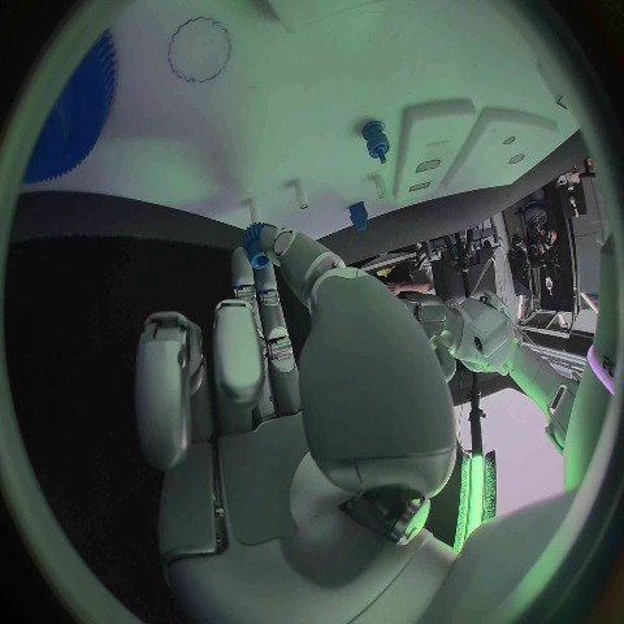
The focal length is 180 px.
camera-to-spot at pixel <368, 213> distance - 223 mm
extra camera distance the spot at pixel <460, 238> compared to the spot at pixel <180, 155> - 515 mm
viewer distance to the spot at pixel <371, 121> - 81 mm
lens-to-spot at pixel <256, 213> distance - 130 mm
distance from camera to the spot at pixel <251, 167> - 98 mm
the spot at pixel <323, 216> camera distance - 205 mm
